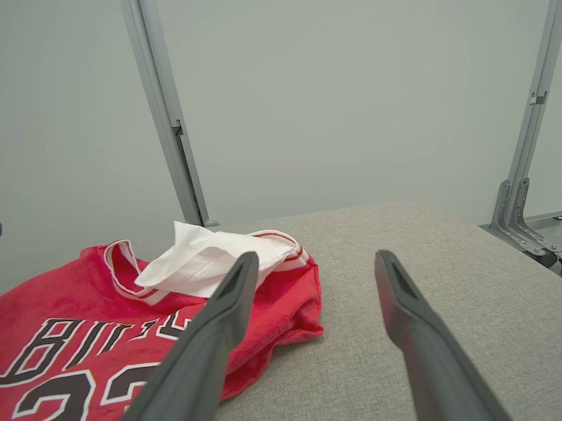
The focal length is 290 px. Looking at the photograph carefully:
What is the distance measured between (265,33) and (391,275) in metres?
0.711

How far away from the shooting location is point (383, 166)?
0.829 metres

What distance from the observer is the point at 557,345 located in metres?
0.211

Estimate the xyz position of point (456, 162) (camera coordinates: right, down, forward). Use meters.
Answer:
(0.541, -0.149, 0.848)

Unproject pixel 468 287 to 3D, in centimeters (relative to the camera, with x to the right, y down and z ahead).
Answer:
(19.4, 8.1, 28.4)

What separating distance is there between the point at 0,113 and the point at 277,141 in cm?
62.5

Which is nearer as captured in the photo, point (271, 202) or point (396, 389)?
point (396, 389)

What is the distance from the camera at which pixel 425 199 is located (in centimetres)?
89.0

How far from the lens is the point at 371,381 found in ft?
0.675

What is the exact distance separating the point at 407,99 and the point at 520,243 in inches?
24.59

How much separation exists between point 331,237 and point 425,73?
1.959 ft

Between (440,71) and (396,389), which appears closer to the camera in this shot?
(396,389)

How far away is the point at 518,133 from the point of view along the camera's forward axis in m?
0.830

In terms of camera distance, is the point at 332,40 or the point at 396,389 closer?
the point at 396,389

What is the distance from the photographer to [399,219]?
0.450m

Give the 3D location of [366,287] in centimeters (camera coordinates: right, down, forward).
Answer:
(8.8, 8.1, 29.7)

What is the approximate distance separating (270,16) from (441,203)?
0.728m

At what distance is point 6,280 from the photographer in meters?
0.394

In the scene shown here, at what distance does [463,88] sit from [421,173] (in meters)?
0.261

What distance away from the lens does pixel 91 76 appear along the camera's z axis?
0.664 metres

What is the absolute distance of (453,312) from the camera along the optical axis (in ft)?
0.836

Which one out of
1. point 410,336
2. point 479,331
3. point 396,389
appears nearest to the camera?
point 410,336

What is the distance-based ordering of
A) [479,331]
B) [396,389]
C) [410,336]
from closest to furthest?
[410,336] < [396,389] < [479,331]
